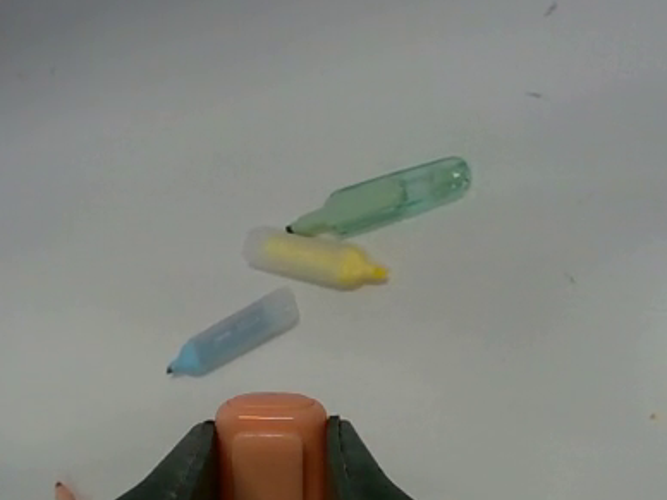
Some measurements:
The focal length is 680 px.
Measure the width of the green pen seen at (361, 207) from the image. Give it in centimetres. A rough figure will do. 3
